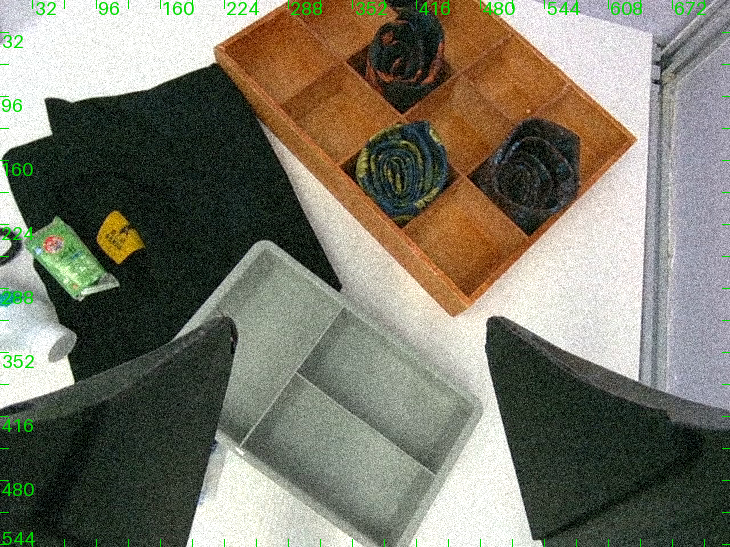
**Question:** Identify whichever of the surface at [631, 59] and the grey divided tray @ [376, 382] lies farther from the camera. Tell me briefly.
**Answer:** Farther: the surface at [631, 59]

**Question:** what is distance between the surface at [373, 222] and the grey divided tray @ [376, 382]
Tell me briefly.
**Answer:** About 0.145m apart.

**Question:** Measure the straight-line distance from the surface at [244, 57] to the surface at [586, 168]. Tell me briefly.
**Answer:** 0.378m

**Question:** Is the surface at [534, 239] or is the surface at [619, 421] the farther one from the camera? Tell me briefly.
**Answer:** The surface at [534, 239], I'd say.

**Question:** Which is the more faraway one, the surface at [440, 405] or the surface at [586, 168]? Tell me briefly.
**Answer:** Looks like the surface at [586, 168].

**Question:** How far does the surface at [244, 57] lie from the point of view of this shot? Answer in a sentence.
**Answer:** It's roughly 0.456m from the lens.

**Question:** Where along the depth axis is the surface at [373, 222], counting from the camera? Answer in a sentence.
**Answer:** Its depth is about 0.414m.

